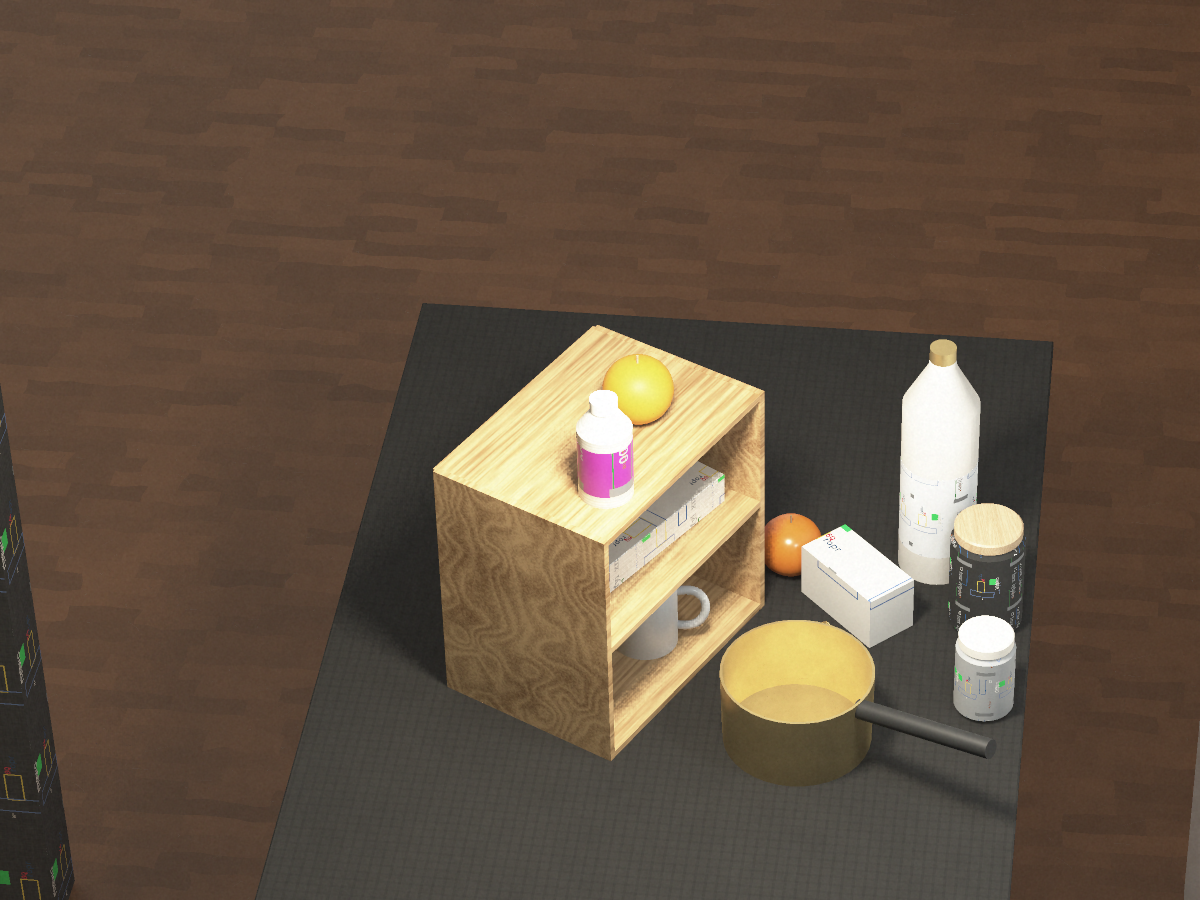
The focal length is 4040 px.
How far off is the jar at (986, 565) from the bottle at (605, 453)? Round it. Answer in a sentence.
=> From the bottle at (605, 453) to the jar at (986, 565) it is 0.5 m.
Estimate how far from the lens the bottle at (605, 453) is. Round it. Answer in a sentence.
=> The estimated depth of the bottle at (605, 453) from the camera is 4.3 m.
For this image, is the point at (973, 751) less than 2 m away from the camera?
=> nope
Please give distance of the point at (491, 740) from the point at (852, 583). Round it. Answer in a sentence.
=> Between the point at (491, 740) and the point at (852, 583), the distance is 0.4 m.
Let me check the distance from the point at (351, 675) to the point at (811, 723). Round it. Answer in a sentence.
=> The Euclidean distance from the point at (351, 675) to the point at (811, 723) measures 0.6 m.
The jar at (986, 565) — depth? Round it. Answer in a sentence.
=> From the viewpoint of this photo, the jar at (986, 565) is 4.5 m away.
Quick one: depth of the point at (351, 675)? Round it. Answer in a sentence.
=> From the viewpoint of this photo, the point at (351, 675) is 4.6 m away.
